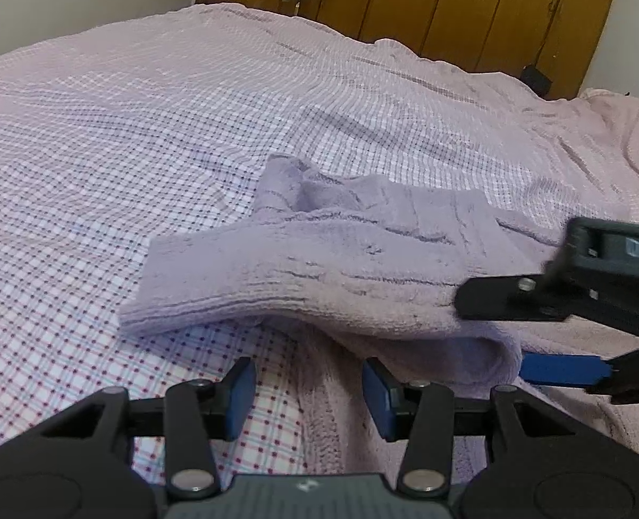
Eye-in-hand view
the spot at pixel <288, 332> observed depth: 179 millimeters
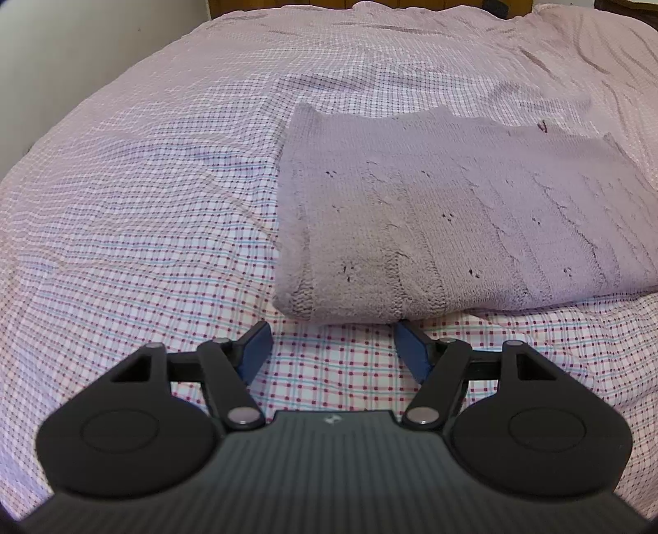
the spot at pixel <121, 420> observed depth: 49 millimeters
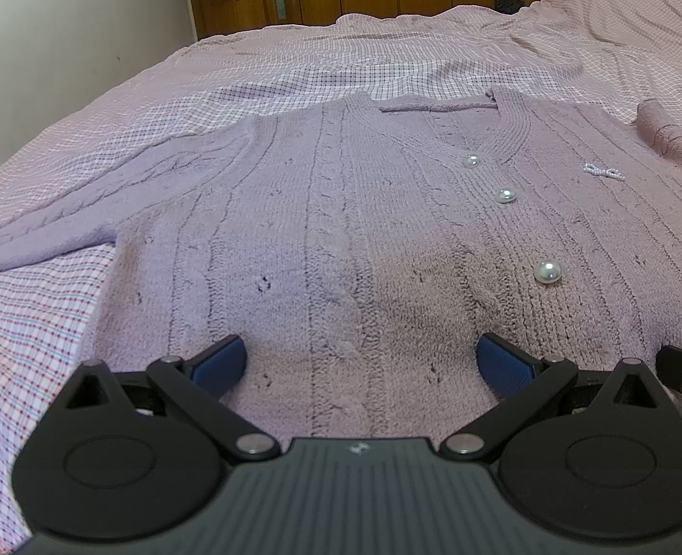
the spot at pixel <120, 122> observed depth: 420 millimeters
